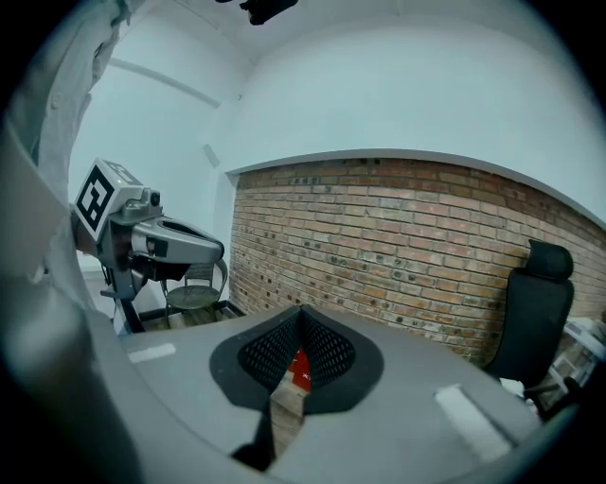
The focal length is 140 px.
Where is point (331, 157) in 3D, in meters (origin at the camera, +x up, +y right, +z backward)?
(0.454, 0.163, -0.745)

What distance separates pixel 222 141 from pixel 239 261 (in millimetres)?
1209

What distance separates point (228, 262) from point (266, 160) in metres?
1.084

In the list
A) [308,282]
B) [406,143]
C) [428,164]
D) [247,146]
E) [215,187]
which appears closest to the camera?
[406,143]

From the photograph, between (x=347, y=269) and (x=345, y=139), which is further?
(x=347, y=269)

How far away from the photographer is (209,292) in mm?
1031

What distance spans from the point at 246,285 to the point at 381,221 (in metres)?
1.220

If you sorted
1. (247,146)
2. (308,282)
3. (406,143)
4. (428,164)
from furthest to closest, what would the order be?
1. (247,146)
2. (308,282)
3. (428,164)
4. (406,143)

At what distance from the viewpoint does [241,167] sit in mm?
1089

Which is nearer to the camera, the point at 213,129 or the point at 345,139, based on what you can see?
the point at 345,139

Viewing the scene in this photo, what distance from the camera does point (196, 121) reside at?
92.3 cm

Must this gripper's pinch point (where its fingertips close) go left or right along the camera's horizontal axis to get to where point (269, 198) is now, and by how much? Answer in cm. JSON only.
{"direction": "left", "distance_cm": 26.1}

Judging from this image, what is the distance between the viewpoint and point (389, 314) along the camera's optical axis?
2.147ft

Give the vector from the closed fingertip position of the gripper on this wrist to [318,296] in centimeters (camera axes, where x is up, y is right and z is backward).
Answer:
(-33.3, 10.6, -77.1)

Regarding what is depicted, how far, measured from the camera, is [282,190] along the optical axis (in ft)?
3.368

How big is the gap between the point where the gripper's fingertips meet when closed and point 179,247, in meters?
0.131

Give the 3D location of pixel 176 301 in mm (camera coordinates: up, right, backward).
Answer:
(-472, -927, -789)

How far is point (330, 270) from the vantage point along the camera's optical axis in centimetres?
83.7

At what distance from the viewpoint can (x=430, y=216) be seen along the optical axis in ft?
1.842

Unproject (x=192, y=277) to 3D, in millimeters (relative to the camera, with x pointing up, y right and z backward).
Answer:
(-370, -1003, -1081)

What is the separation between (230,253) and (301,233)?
0.892 m

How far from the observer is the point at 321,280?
86.9 centimetres

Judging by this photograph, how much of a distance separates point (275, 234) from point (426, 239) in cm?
95.2

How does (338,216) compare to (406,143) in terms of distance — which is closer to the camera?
(406,143)

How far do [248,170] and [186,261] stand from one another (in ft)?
4.051

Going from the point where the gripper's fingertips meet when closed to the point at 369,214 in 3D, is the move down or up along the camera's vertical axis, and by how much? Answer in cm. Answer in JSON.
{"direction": "up", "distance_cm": 17.5}

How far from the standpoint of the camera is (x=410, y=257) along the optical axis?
615 mm
